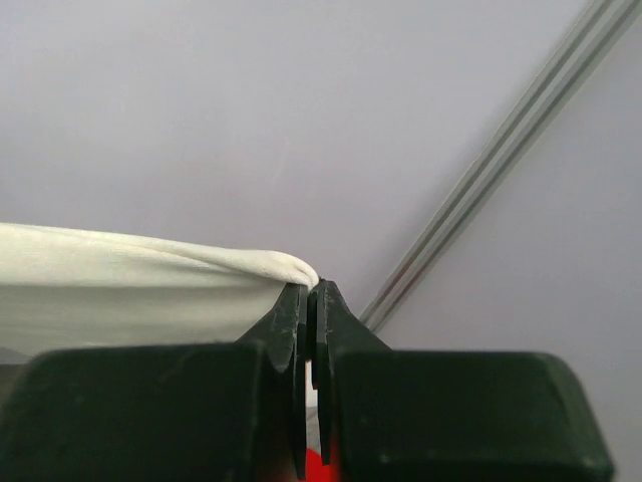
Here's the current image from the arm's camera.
Between the spot at pixel column 126, row 99 and the spot at pixel column 31, row 441, what's the distance (centimeters)?
Roughly 39.1 centimeters

How far from the camera would you say the spot at pixel column 378, row 58 is (centimeters)?
Roughly 38.4 centimeters

How far off is the spot at pixel column 127, row 171 from whoever took this picture (centimeters)?
Roughly 40.4 centimeters

From where this photo was taken, how far away is the spot at pixel column 31, row 441 (centimeters)?
Roughly 3.0 centimeters

If I'm looking through this camera, how far away is the spot at pixel column 313, row 117 (centimeters)?
Roughly 41.1 centimeters

i need the depth for the spot at pixel column 126, row 99
[centimeters]
Roughly 35.7 centimeters

How far away from the viewer does the spot at pixel column 586, row 335 sit (centimeters)?
Roughly 37.7 centimeters

